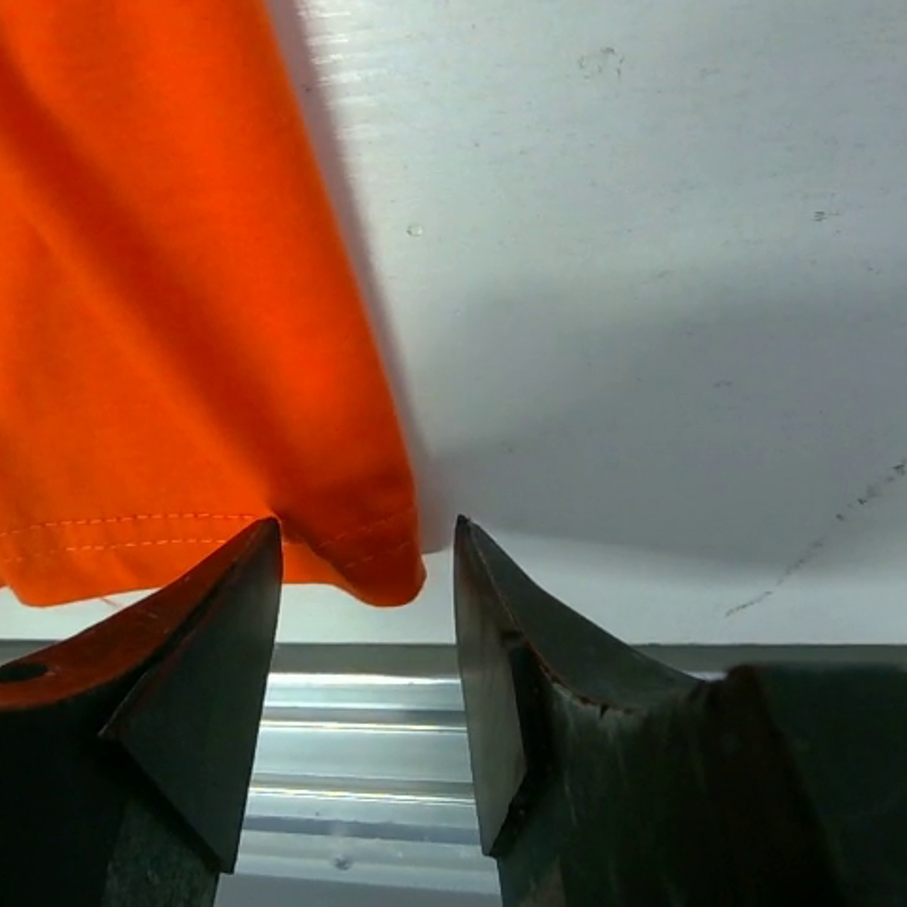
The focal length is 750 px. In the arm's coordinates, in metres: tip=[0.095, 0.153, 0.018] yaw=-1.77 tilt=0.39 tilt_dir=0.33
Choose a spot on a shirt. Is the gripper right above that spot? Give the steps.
Shirt: pixel (74, 284)
Spot straight below the gripper: (372, 524)
Gap right in the picture ~ -0.057 m
Gap up in the picture ~ 0.048 m
Picture right, in the arm's axes = (cos(yaw), sin(yaw)) = (cos(-1.77), sin(-1.77)) = (-0.198, -0.980)
Picture up, in the arm's axes = (-sin(yaw), cos(yaw)) = (0.980, -0.198)
Move = gap right * picture right + gap up * picture up = -0.057 * (-0.198, -0.980) + 0.048 * (0.980, -0.198) = (0.058, 0.046) m
New position = tip + move = (0.095, 0.153) + (0.058, 0.046) = (0.153, 0.199) m
Distance to move = sqrt(0.058**2 + 0.046**2) = 0.074 m
Lined up (within 0.02 m)? 0.074 >= 0.02, so no
